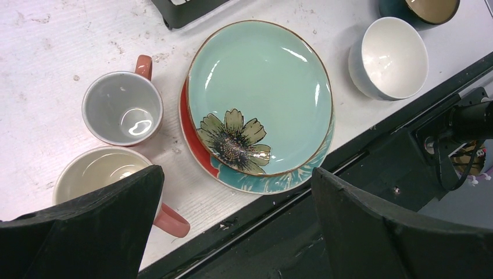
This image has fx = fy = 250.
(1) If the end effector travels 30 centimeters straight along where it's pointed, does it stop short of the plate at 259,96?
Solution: no
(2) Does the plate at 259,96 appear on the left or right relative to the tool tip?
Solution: right
